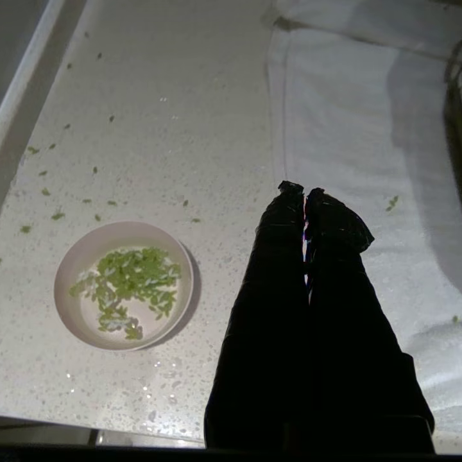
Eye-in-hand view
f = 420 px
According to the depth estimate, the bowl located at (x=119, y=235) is 15.7 in from the camera.
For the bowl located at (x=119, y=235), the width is 4.7 in.
